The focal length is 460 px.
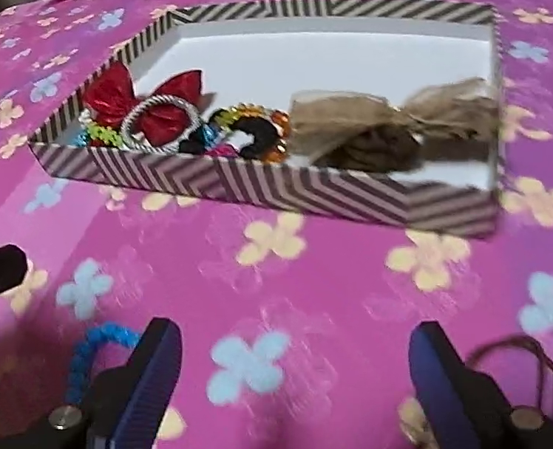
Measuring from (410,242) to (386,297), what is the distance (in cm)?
3.5

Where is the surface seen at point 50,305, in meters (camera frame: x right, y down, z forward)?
(-0.136, 0.049, 0.246)

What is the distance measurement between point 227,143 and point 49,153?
0.14 metres

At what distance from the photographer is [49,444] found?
0.07 meters

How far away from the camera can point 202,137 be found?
0.30 m

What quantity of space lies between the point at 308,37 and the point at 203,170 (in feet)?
0.70

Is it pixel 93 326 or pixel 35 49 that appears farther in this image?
pixel 35 49

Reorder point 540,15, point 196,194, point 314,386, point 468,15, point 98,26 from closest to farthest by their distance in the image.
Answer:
1. point 314,386
2. point 196,194
3. point 468,15
4. point 540,15
5. point 98,26

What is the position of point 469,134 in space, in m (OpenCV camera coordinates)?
(0.105, -0.049, 0.228)

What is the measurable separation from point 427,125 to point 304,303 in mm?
112

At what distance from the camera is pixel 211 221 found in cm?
26.4

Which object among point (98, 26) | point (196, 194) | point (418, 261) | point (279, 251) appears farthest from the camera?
point (98, 26)

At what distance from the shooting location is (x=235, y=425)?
0.18m

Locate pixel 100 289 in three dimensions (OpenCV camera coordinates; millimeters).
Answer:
(-102, 38, 247)

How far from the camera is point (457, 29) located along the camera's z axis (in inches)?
13.35

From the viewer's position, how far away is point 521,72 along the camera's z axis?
303mm

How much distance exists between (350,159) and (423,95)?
2.10 inches

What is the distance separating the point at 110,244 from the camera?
0.27 metres

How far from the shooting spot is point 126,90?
1.122ft

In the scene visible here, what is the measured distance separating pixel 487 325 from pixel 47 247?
270 mm

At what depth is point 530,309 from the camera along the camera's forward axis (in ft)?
0.60

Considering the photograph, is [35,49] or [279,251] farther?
[35,49]

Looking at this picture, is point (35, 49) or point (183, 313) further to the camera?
point (35, 49)
